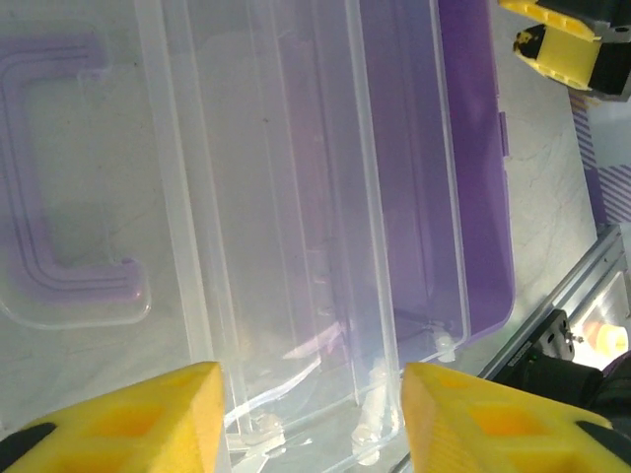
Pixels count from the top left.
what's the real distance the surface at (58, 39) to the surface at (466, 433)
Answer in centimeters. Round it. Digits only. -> 23
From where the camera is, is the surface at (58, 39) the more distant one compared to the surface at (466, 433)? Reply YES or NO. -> YES
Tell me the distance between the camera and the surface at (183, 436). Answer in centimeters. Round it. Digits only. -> 7
